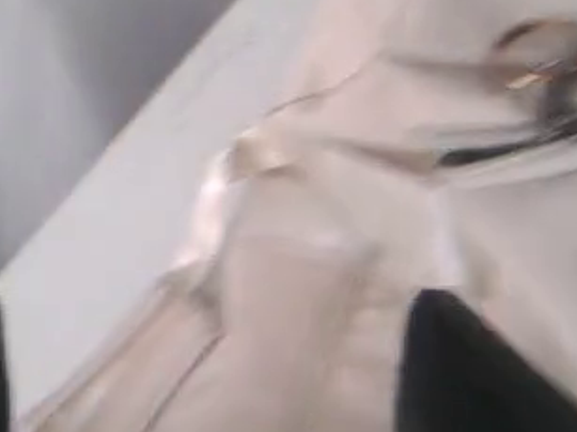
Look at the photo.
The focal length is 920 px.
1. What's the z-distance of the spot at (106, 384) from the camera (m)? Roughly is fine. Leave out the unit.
0.44
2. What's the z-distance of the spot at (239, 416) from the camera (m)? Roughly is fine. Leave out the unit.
0.38
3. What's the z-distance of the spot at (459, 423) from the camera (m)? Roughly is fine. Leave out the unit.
0.12
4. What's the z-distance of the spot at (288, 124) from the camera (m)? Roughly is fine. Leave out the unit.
0.46
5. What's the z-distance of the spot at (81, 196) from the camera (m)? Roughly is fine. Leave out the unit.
0.57
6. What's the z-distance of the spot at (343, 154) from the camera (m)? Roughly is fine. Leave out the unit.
0.42
